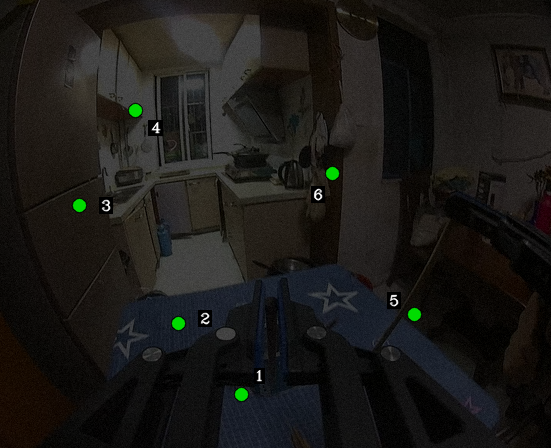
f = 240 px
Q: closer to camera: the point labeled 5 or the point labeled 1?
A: point labeled 1
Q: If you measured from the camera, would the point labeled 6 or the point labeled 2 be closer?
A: point labeled 2
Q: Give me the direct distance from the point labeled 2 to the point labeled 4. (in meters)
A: 2.62
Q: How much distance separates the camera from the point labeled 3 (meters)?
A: 0.65
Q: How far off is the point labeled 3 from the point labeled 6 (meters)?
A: 1.35
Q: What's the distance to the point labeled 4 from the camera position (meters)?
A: 2.17
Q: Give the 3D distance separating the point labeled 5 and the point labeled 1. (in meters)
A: 1.55
